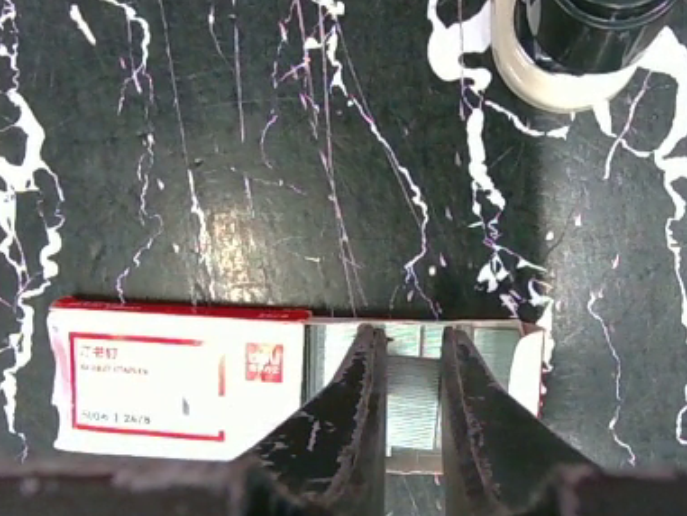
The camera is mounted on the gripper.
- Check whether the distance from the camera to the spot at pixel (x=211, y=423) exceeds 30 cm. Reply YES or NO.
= NO.
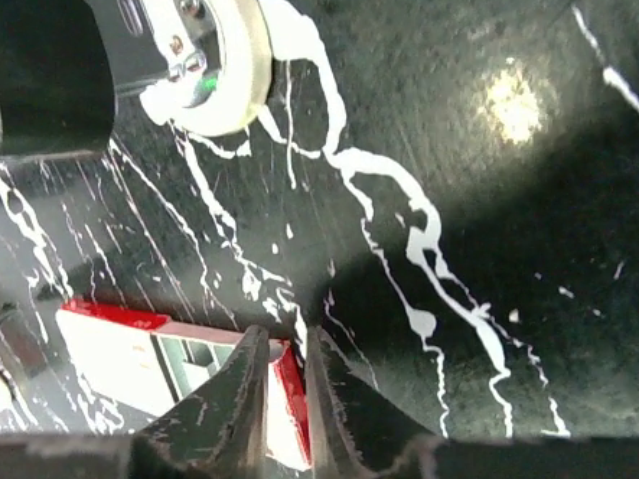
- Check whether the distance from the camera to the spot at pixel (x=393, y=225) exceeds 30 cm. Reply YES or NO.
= NO.
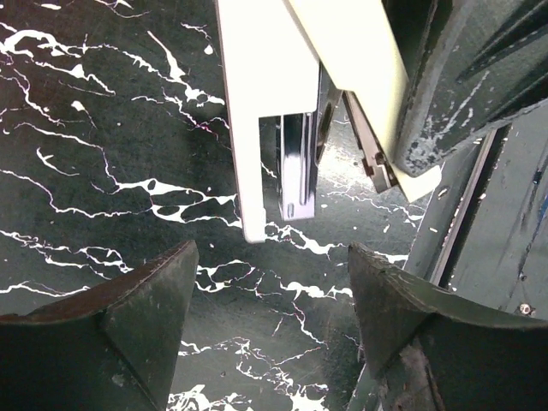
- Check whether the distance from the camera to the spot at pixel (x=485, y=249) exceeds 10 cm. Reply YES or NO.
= YES.
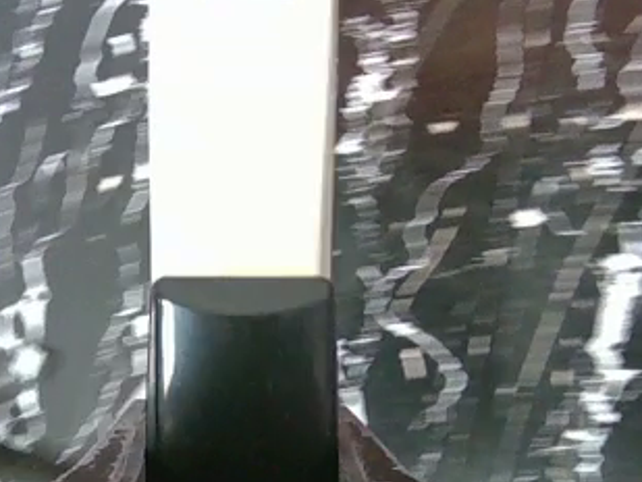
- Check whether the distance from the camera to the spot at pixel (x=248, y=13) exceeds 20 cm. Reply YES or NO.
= NO.
